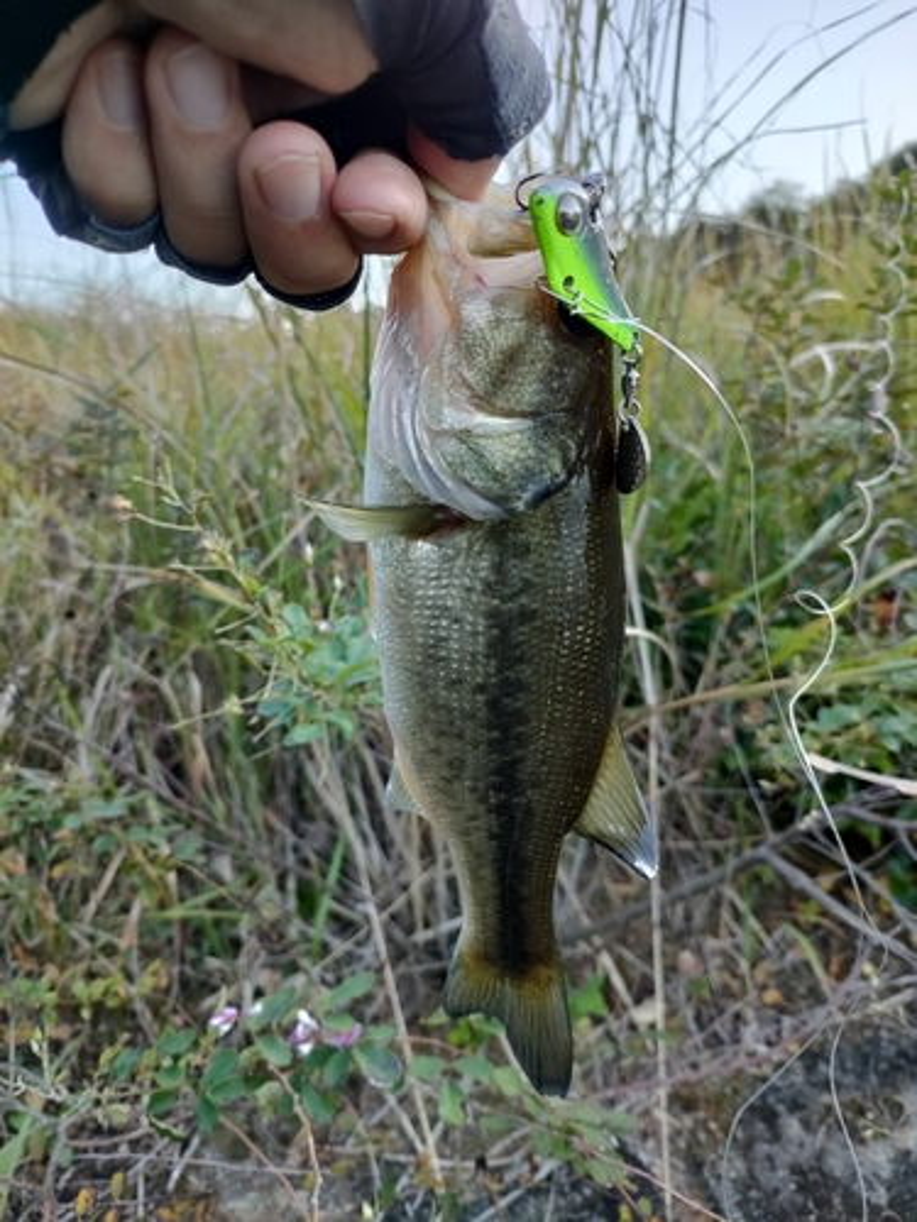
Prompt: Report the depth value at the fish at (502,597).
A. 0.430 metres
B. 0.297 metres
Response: B

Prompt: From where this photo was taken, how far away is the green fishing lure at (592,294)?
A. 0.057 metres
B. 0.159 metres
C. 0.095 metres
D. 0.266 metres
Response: D

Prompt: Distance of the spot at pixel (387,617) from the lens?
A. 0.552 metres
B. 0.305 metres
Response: B

